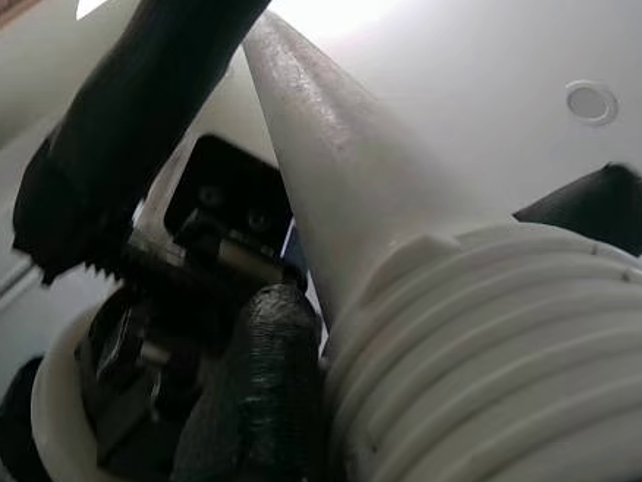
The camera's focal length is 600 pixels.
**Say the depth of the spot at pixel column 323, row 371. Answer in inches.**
3

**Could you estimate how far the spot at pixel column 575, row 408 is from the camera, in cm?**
6

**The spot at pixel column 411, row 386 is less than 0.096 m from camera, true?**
Yes

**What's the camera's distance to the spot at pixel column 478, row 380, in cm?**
6

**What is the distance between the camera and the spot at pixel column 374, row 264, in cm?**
8

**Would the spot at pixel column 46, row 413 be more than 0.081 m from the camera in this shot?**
Yes

